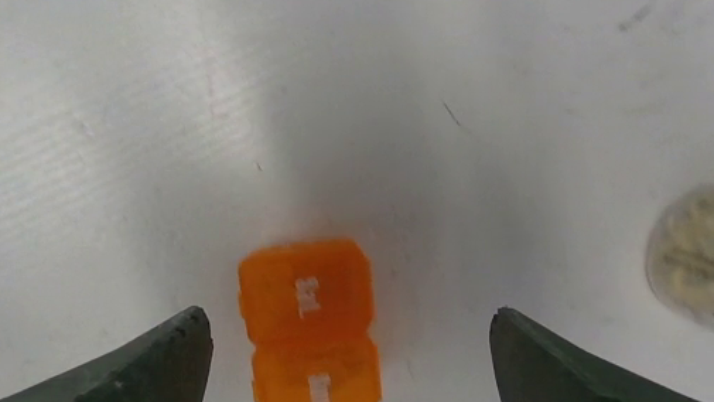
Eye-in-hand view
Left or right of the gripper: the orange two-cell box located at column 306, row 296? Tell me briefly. The orange two-cell box? left.
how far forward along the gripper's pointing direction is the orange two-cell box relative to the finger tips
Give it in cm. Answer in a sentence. It's 1.6 cm.
